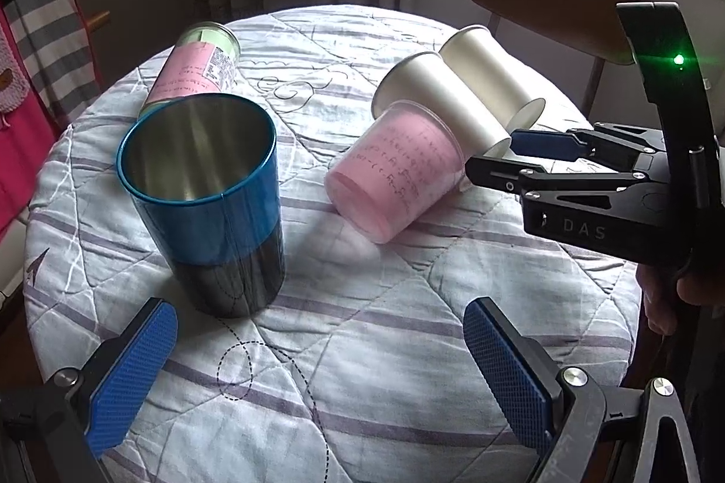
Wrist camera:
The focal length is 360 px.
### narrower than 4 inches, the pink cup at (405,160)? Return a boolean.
True

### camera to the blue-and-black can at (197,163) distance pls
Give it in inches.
6.3 inches.

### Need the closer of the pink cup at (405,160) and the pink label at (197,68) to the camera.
The pink cup.

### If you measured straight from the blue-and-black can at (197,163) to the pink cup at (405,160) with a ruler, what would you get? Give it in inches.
4.3 inches.

